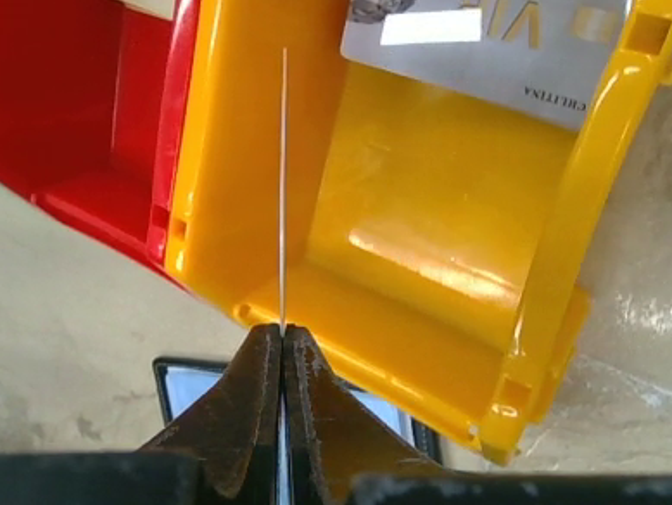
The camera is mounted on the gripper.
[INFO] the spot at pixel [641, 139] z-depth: 21.4 cm
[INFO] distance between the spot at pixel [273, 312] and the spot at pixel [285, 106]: 7.5 cm
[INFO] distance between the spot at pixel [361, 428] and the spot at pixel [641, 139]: 16.5 cm
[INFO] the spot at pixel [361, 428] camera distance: 8.9 cm
